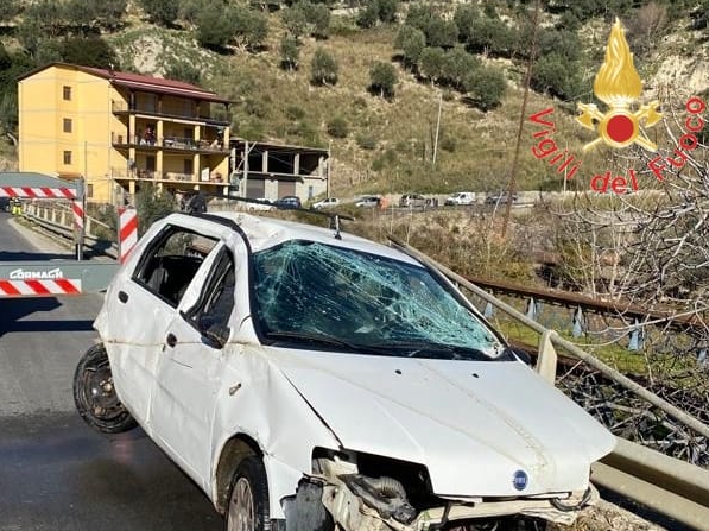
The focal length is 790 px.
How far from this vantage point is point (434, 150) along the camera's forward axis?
65.5 metres

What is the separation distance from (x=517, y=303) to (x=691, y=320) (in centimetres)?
1011

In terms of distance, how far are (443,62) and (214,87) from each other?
2198 centimetres

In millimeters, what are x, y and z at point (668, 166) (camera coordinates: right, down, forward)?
(1898, -597, 4876)

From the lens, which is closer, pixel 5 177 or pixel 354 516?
pixel 354 516

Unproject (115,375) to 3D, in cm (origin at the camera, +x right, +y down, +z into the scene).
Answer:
(-160, 74, 519)

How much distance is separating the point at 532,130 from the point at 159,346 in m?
64.8

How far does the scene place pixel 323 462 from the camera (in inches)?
128

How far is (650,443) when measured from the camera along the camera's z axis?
546 cm

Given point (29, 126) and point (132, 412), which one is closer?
point (132, 412)

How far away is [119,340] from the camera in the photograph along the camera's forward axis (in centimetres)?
517

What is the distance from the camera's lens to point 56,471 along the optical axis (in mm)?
5032

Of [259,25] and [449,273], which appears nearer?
[449,273]

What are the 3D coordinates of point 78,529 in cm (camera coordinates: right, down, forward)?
(-149, 143, 417)

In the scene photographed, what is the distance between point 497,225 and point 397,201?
27828mm

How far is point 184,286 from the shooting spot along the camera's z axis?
5060 mm

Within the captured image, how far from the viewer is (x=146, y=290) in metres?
5.09

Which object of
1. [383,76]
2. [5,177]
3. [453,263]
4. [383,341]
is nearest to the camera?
[383,341]

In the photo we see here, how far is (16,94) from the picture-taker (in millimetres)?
63742

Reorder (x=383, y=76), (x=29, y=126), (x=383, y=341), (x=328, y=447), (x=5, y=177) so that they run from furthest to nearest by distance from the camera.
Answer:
(x=383, y=76)
(x=29, y=126)
(x=5, y=177)
(x=383, y=341)
(x=328, y=447)

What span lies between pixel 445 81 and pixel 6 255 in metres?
67.7

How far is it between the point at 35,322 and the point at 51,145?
5150 centimetres

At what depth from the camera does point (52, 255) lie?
14.0 meters
